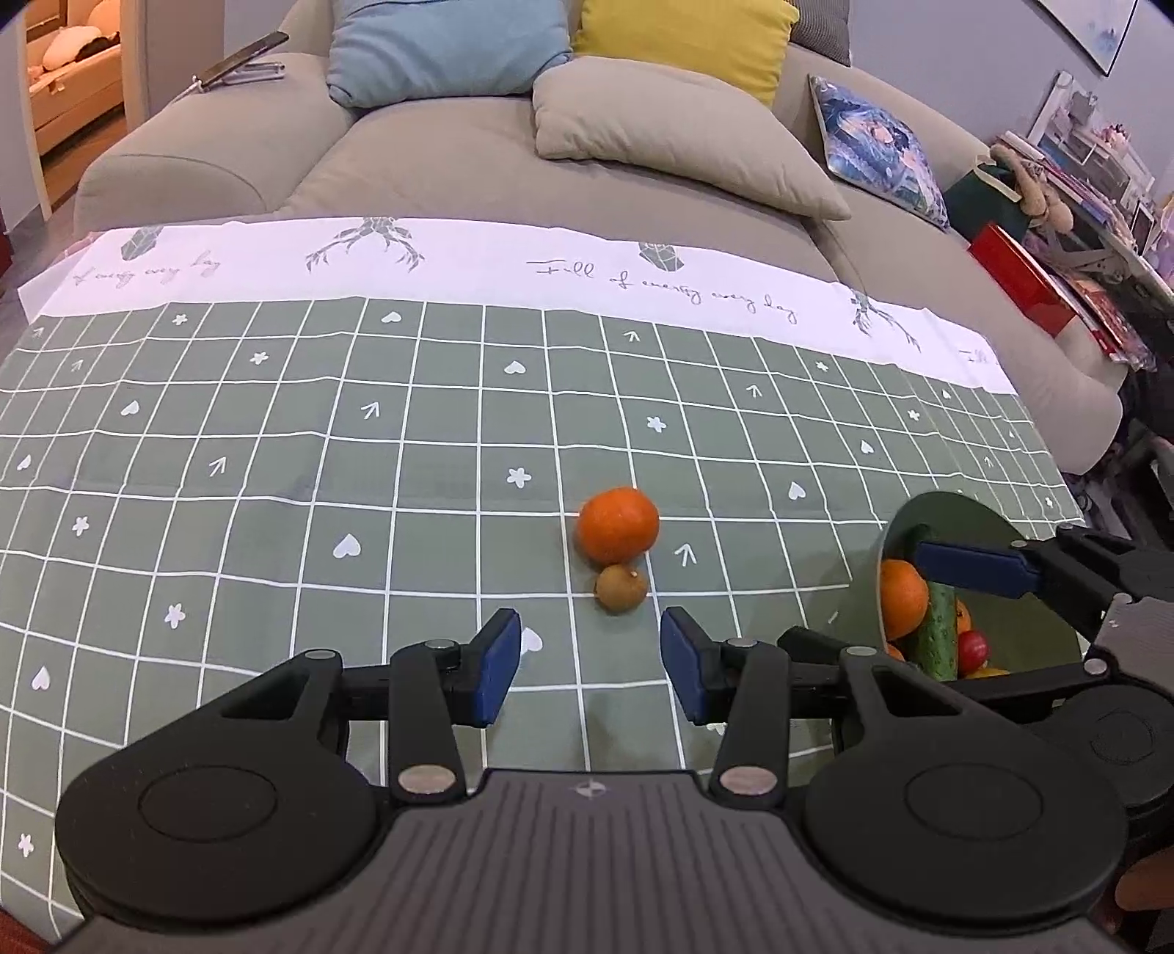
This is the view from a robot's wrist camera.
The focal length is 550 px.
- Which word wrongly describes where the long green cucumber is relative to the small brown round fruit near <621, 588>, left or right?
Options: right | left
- left
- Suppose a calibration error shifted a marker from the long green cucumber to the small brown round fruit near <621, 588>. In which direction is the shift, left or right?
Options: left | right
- left
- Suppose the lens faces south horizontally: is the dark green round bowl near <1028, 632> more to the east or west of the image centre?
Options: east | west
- west
